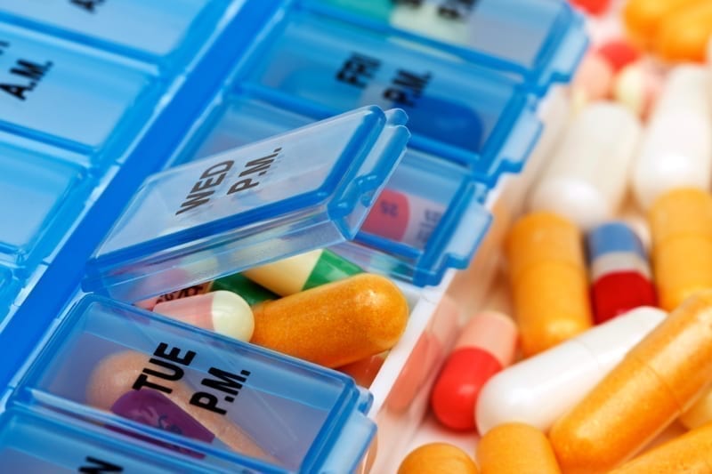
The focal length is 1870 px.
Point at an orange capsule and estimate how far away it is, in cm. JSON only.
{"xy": [334, 321], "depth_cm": 19.4}
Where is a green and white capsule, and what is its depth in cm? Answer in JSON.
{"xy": [303, 271], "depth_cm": 20.4}
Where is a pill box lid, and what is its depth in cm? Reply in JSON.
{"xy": [205, 369], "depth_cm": 18.9}
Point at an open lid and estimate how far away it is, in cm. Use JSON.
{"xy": [248, 205], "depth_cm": 18.9}
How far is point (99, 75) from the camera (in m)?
0.219
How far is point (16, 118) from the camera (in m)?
0.212
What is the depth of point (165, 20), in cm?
22.7
